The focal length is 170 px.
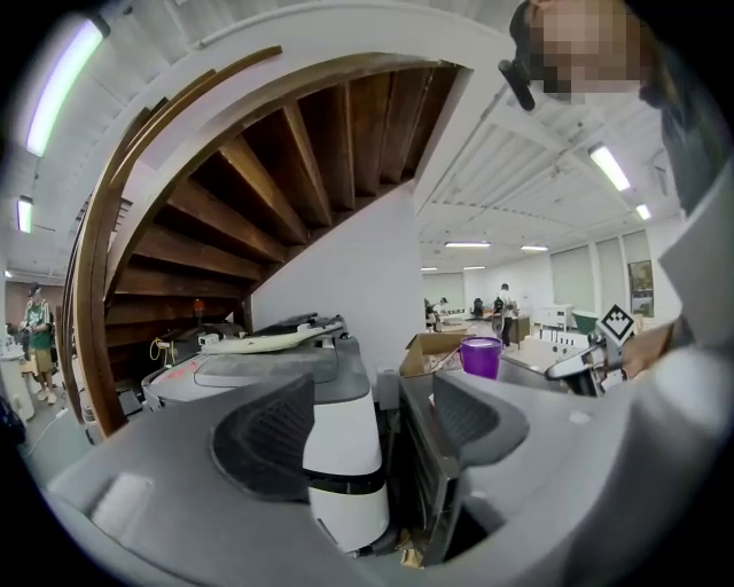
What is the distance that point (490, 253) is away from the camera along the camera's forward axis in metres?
4.706

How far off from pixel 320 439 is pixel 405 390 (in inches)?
15.91

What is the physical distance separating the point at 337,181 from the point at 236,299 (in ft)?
4.690

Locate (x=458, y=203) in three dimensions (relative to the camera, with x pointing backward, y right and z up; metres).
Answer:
(-2.327, 1.357, 1.366)

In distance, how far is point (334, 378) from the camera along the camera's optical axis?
385 mm

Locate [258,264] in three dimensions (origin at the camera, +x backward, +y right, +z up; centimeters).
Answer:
(-140.6, -101.4, 25.2)

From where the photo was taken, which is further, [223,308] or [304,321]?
[223,308]

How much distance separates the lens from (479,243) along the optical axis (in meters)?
3.560

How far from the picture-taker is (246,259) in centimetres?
121.4

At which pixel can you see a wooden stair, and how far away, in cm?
(287, 171), 76.2 cm

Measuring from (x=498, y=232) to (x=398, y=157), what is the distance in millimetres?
3384

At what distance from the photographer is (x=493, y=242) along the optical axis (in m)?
3.971

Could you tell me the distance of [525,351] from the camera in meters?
2.533

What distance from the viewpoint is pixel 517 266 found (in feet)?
16.017

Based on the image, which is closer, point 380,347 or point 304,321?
point 304,321

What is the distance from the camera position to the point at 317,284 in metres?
1.562

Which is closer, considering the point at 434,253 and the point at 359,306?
the point at 359,306

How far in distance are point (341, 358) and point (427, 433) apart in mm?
316
